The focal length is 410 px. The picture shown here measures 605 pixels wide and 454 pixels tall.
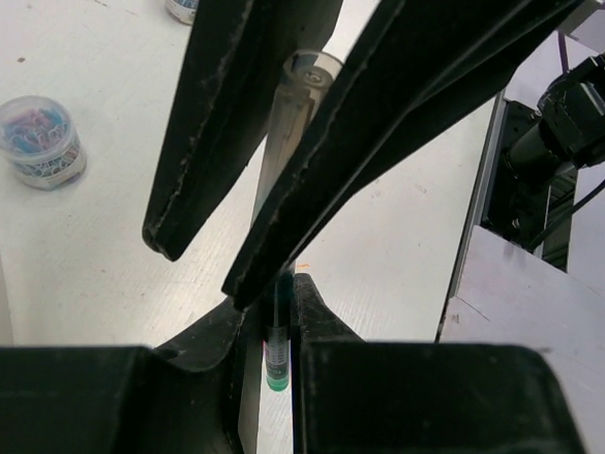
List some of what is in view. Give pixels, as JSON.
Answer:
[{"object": "clear barrel", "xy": [291, 118]}]

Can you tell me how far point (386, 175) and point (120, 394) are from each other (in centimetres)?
43.2

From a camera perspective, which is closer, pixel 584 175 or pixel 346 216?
pixel 346 216

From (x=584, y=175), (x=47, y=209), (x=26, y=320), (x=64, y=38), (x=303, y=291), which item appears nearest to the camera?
(x=303, y=291)

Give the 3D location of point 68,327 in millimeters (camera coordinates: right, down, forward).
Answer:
(-183, 78, 310)

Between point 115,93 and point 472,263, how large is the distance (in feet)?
1.324

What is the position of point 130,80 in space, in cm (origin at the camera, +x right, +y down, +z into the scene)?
(-17.7, -15.2, 41.7)

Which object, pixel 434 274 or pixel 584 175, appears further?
pixel 584 175

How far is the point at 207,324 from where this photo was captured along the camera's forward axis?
0.094m

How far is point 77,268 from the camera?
329 mm

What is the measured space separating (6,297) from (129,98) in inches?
8.54

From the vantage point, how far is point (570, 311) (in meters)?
0.432

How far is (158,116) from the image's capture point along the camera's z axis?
407 mm

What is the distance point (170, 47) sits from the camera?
44.7 centimetres

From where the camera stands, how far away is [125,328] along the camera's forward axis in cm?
32.0

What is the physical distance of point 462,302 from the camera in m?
0.401

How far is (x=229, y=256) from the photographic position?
36.5cm
